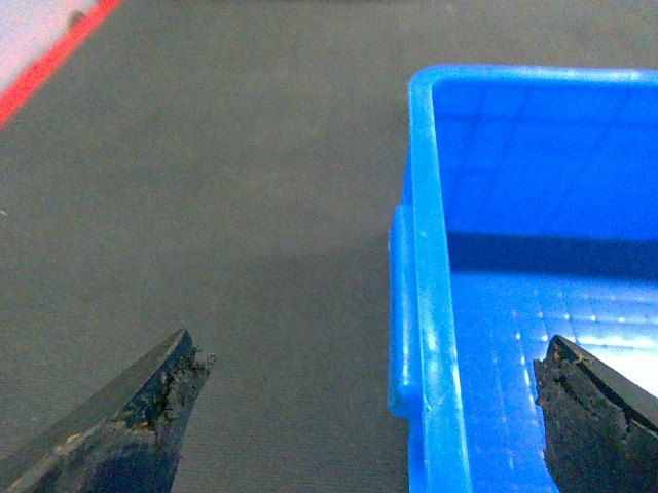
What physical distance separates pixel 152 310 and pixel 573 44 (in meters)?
0.722

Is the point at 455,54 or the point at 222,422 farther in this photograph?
the point at 455,54

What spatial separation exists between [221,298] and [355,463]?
6.98 inches

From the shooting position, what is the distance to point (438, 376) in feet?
0.504

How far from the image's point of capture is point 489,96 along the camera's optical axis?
0.909 ft

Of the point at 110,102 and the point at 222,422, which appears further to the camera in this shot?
the point at 110,102

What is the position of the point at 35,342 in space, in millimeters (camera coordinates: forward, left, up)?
(344, 253, -73)

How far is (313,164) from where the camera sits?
0.482m

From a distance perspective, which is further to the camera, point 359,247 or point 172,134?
point 172,134

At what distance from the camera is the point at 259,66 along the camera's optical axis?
24.74 inches

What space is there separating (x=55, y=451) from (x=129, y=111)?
59.8 centimetres

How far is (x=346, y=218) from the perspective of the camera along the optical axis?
1.401 feet

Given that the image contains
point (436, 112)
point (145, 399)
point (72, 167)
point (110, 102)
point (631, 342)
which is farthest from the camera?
point (110, 102)

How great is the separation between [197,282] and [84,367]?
0.362 ft

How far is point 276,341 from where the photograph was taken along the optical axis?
341 mm

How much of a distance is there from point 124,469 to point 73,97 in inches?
26.17

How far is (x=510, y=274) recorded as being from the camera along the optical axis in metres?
0.370

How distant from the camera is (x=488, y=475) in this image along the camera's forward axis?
275 millimetres

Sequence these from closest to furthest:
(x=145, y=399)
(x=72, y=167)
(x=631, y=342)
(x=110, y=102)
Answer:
(x=145, y=399) < (x=631, y=342) < (x=72, y=167) < (x=110, y=102)

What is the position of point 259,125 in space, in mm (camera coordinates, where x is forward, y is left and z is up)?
(532, 101, 167)

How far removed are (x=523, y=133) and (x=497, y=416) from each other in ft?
0.675

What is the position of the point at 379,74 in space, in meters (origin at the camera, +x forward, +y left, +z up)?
(0.609, -0.061, 0.268)

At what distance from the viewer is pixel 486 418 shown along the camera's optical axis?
0.977 feet
